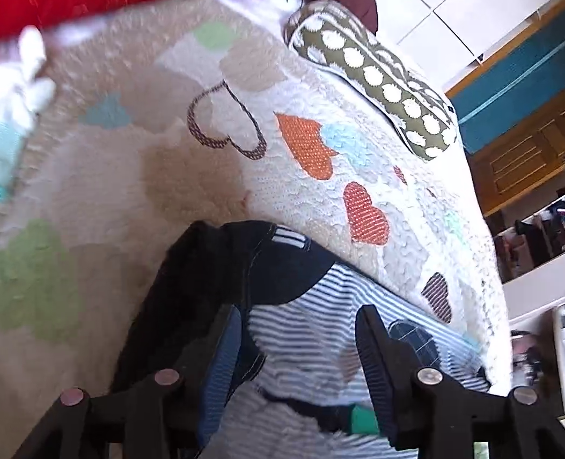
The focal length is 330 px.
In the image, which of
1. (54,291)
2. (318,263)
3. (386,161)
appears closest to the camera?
(54,291)

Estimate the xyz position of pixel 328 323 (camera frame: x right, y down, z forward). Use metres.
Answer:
(0.042, 0.087, 0.295)

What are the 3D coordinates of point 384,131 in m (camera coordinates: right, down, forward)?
(0.198, -0.193, 0.603)

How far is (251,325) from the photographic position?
25.0 centimetres

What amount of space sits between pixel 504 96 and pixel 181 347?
3.45m

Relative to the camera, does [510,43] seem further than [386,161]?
Yes

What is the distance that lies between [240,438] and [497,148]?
11.218 feet

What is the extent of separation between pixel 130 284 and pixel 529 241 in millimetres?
2465

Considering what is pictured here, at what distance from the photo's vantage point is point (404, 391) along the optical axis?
7.2 cm

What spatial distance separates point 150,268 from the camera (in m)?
0.23

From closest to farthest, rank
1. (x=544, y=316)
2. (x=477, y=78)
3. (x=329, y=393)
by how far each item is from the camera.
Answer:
1. (x=329, y=393)
2. (x=544, y=316)
3. (x=477, y=78)

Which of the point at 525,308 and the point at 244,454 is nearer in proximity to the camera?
the point at 244,454

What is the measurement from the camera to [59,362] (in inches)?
6.51

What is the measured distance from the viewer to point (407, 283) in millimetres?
416

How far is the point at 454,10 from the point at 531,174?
57.40 inches

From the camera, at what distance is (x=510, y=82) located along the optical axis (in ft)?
7.69

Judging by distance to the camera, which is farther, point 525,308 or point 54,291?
point 525,308

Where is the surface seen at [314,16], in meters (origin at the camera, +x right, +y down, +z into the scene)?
(0.055, -0.391, 0.513)

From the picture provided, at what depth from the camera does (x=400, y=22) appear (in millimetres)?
1633

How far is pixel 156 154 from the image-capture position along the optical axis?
0.28m

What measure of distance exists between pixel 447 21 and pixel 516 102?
158.1cm

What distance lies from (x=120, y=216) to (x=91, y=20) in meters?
0.30

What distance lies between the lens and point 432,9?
1.51m
